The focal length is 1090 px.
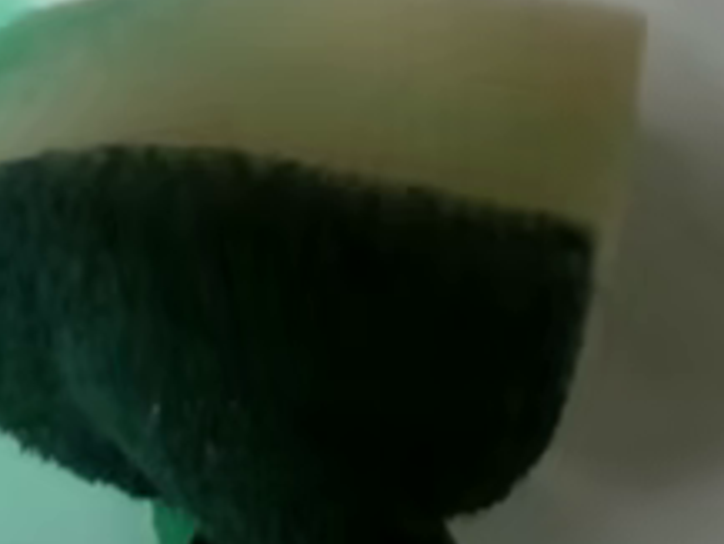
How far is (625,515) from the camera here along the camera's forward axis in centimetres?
12.7

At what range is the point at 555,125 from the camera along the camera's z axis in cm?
11.6

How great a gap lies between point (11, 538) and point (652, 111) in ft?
0.27

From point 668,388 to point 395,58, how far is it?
50 millimetres

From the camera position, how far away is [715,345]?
0.13m

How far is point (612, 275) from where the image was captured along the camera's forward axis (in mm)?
121

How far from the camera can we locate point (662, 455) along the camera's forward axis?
0.13 m

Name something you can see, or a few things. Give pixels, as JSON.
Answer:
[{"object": "sponge", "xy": [258, 268]}]

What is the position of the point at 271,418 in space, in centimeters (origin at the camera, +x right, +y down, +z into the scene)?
(-0.7, 1.1, 8.1)

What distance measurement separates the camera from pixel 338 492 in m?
0.08

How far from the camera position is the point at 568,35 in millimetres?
116

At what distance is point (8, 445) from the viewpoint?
10.7 centimetres

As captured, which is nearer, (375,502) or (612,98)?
(375,502)

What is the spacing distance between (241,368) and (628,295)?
0.188 feet

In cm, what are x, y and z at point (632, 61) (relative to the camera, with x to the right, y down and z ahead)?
(3.0, -2.3, 11.9)

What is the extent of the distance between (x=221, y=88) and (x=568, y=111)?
40 mm
